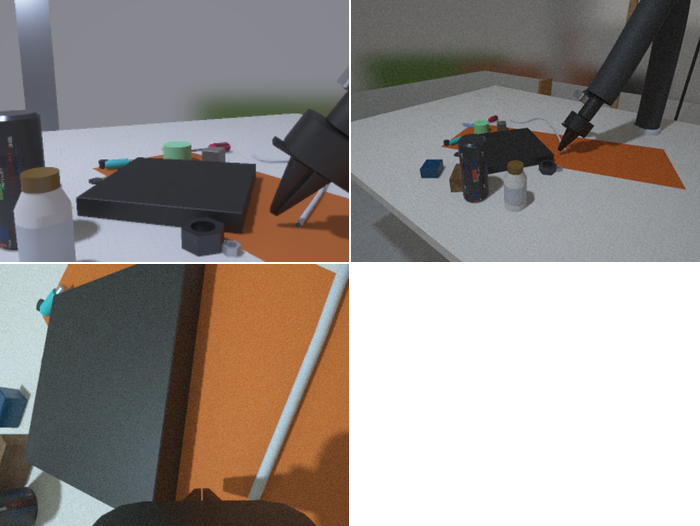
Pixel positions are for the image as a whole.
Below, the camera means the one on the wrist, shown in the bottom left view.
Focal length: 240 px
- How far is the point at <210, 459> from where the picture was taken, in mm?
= 157
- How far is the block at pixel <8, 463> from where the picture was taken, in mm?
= 299
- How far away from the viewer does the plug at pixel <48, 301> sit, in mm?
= 318
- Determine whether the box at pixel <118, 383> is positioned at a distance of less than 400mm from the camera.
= yes
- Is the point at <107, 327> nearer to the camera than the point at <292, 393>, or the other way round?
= point at <292, 393>
